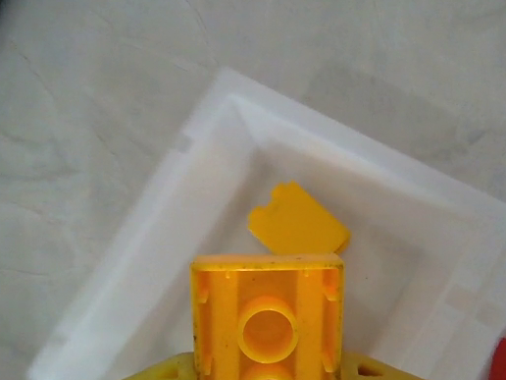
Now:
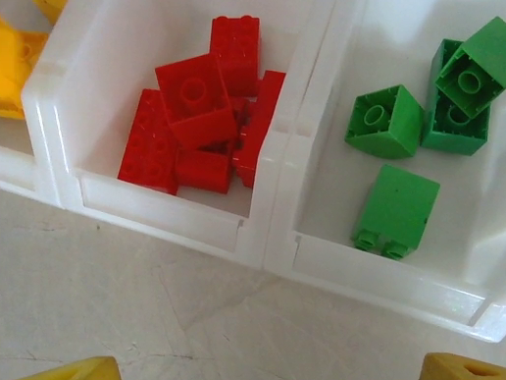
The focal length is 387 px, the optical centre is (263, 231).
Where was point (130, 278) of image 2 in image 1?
out of view
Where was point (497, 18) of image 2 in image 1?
out of view
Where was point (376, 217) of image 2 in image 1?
out of view
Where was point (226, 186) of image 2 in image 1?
out of view
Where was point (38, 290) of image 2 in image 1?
out of view
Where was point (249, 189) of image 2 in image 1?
out of view
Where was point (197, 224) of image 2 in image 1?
out of view
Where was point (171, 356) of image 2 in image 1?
out of view
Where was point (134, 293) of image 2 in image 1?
out of view
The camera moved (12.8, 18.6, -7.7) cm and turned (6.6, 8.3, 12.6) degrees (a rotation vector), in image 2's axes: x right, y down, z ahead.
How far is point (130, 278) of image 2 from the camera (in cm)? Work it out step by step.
Match in image 1: out of view, so can't triangulate
Estimated depth ≈ 23.7 cm
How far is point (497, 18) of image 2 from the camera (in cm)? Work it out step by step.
Match in image 1: out of view, so can't triangulate
Estimated depth ≈ 19.5 cm
